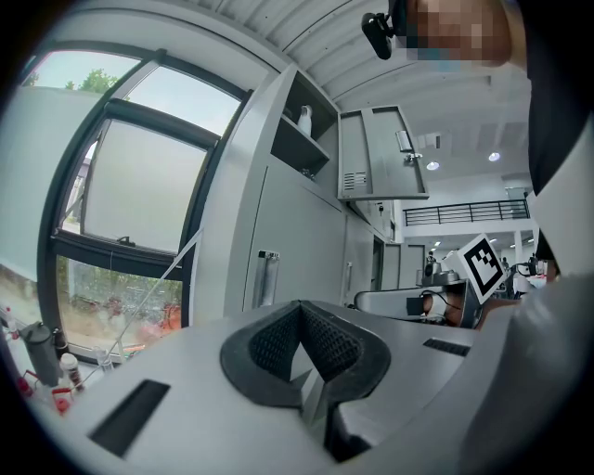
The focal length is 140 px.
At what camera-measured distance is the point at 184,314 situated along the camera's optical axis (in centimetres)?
59.7

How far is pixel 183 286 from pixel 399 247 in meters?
1.28

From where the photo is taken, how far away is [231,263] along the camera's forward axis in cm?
18.6

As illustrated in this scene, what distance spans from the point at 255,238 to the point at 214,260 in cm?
11.1

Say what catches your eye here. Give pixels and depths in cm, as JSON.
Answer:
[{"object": "top door", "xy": [375, 154], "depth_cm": 38.2}]

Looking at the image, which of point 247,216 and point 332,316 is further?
point 247,216

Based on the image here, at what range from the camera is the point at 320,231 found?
33.2 centimetres

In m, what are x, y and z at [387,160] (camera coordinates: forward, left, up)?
(0.369, -0.284, 0.240)

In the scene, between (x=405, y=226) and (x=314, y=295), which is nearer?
(x=314, y=295)

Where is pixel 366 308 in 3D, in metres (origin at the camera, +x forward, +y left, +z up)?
(0.134, -0.074, -0.080)

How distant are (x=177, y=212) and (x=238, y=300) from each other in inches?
34.23

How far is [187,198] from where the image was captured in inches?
29.22

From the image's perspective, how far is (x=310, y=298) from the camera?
297mm

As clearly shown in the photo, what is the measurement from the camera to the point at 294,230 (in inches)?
10.79

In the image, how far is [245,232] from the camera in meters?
0.20

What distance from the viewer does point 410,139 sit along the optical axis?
1.084ft

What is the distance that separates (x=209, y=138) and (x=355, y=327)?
3.761 ft

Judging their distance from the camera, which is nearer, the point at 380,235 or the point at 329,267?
the point at 329,267
